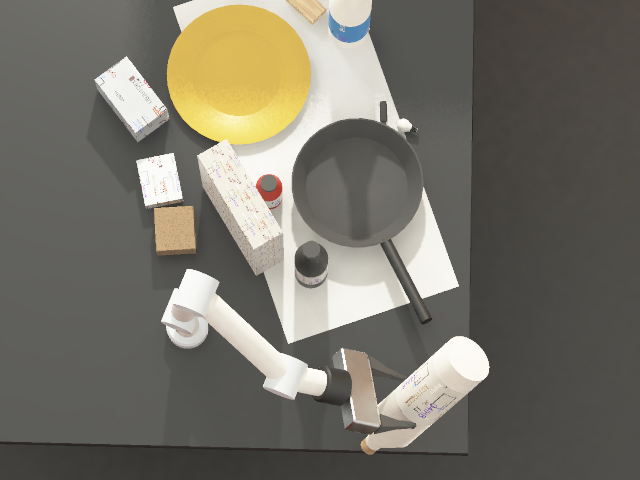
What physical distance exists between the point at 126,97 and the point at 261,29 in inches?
11.42

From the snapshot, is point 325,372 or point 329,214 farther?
point 329,214

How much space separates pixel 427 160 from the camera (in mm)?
4723

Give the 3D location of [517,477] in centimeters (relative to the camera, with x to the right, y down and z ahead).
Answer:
(41.2, 49.6, 537.5)

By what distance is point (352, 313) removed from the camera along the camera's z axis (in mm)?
4669

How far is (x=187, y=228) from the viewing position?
183.06 inches

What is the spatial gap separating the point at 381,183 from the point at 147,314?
48.9cm

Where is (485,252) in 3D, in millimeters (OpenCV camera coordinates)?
(351, 27, 5462)

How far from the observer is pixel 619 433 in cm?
539.3

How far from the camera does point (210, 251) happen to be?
4688 millimetres

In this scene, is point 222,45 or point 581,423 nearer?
point 222,45

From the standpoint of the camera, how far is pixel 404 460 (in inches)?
211.79

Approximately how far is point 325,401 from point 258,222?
33.2 cm

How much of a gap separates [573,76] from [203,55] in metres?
1.091

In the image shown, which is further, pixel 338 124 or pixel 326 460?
pixel 326 460

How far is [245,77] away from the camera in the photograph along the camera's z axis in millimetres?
4744

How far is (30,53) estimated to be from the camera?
4754 millimetres
